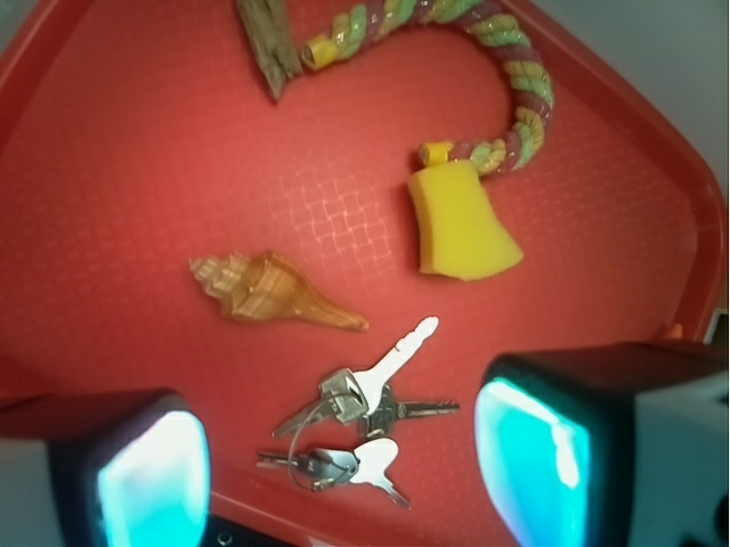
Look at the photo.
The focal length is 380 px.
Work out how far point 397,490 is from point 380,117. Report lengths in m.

0.194

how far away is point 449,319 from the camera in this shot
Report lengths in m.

0.198

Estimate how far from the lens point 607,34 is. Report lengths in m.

0.208

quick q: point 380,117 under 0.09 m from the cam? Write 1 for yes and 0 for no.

0

